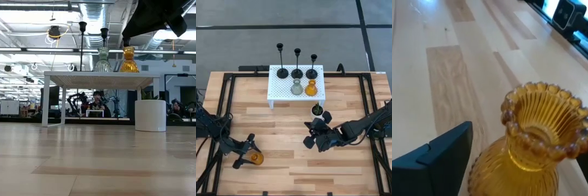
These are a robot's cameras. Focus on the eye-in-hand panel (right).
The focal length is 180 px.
What's the distance from the claw tips to the amber holder at x=533, y=142? No need to be exact.
Measured at the fingertips, my distance to the amber holder at x=533, y=142 is 5 centimetres.
